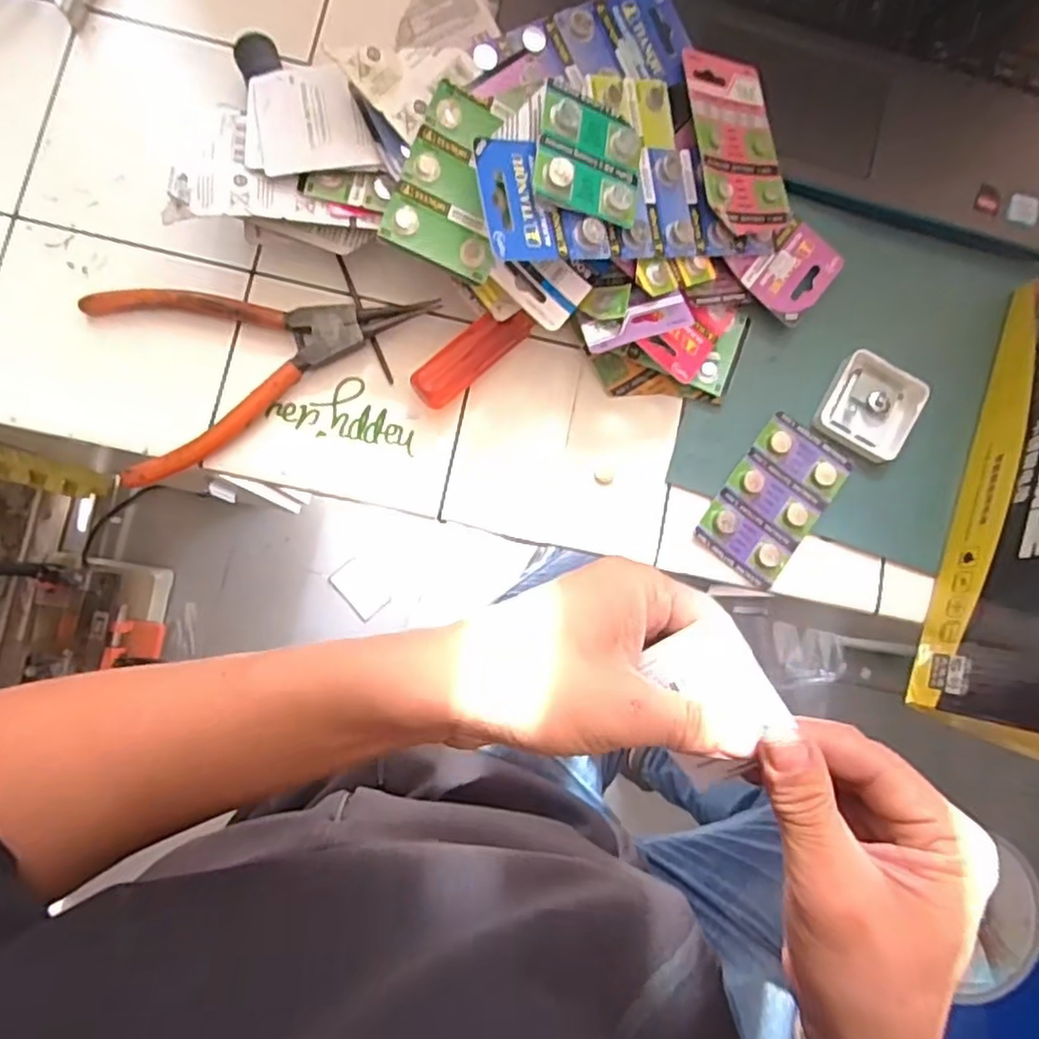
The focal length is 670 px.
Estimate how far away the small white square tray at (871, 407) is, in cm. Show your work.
Endpoints: (895, 365), (847, 448)
Actual span ~ 5.0 cm
Span in pixels = sqrt((895 - 847)**2 + (448 - 365)**2) = 96 px
Depth = focal length * actual span / span in pixels = 670 * 5.0 / 96 = 34.9 cm
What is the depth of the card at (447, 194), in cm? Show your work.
Endpoints: (491, 106), (430, 262)
Actual span ~ 7.4 cm
Span in pixels = sqrt((491 - 430)**2 + (262 - 106)**2) = 168 px
Depth = focal length * actual span / span in pixels = 670 * 7.4 / 168 = 29.5 cm
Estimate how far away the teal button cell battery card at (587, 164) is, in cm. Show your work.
Endpoints: (546, 83), (630, 228)
Actual span ~ 7.4 cm
Span in pixels = sqrt((630 - 546)**2 + (228 - 83)**2) = 168 px
Depth = focal length * actual span / span in pixels = 670 * 7.4 / 168 = 29.5 cm
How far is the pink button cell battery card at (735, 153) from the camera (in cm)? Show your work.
Endpoints: (713, 54), (755, 235)
Actual span ~ 9.2 cm
Span in pixels = sqrt((755 - 713)**2 + (235 - 54)**2) = 186 px
Depth = focal length * actual span / span in pixels = 670 * 9.2 / 186 = 33.1 cm
